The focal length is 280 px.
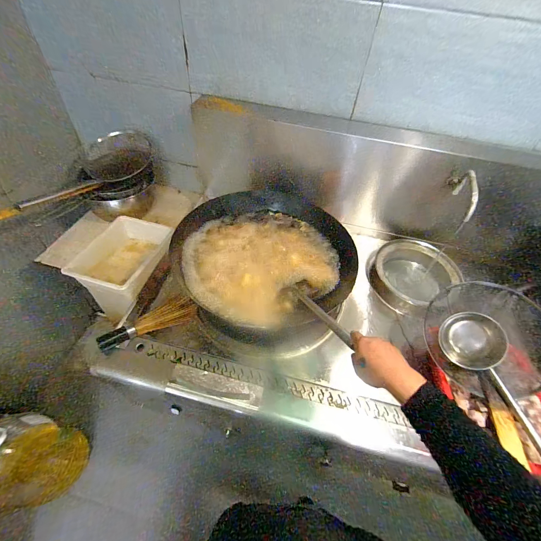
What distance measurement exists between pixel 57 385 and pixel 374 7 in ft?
5.928

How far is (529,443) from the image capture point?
59.7 centimetres

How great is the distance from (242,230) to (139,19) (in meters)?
0.815

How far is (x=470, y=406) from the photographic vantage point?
679mm

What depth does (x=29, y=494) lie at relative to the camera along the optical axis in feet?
3.379

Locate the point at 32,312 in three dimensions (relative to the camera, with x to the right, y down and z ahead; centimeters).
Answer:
(-97.7, 17.2, 114.5)

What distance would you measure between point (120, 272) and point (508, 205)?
1368 mm

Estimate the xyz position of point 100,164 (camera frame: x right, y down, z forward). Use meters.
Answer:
(-0.689, -0.428, 1.132)

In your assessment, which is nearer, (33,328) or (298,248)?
(298,248)

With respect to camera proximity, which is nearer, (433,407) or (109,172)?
(433,407)

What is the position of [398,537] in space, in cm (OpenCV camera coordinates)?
(27.9, 58.6, 61.2)

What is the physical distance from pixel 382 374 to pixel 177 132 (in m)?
1.216

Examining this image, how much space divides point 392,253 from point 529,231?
1.399 feet

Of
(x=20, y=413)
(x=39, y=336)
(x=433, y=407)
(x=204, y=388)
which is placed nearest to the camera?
(x=433, y=407)

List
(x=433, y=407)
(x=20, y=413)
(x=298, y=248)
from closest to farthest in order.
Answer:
(x=433, y=407)
(x=298, y=248)
(x=20, y=413)

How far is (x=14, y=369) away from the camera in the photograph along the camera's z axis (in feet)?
3.657

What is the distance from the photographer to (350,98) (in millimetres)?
961

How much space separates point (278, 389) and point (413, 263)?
0.661 meters

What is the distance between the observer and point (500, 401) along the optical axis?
647 mm

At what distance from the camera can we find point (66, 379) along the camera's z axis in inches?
49.82

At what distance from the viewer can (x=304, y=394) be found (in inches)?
30.54

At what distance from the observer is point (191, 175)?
1.323 meters

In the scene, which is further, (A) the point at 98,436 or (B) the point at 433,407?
(A) the point at 98,436
